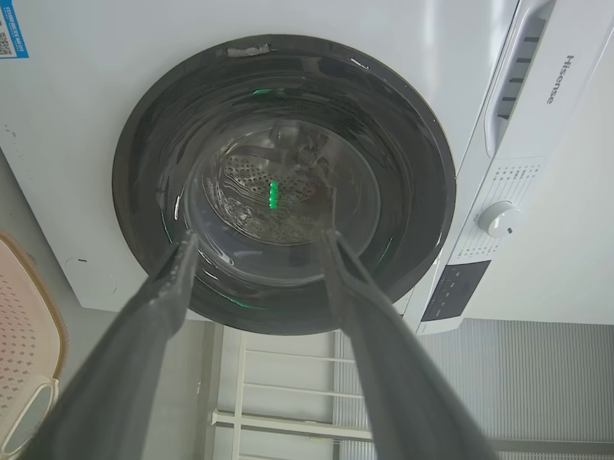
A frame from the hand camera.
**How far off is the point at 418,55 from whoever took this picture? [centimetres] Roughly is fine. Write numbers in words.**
Thirty-eight centimetres.

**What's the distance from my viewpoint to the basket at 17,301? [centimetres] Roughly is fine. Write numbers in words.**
Forty-one centimetres.

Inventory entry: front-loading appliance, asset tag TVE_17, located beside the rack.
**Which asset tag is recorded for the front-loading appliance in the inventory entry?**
The recorded asset tag is TVE_17.

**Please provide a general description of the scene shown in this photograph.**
The photograph shows a white appliance with a large round dark-rimmed door, seen sideways, with two blurred gripper fingers extending in front of it. A pink perforated item stands at the left edge, and a white rack is visible near the bottom. A pale wall and a ribbed surface appear at the lower right.

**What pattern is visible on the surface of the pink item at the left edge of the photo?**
Rows of small holes

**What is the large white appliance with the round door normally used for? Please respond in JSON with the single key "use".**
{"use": "washing clothes"}

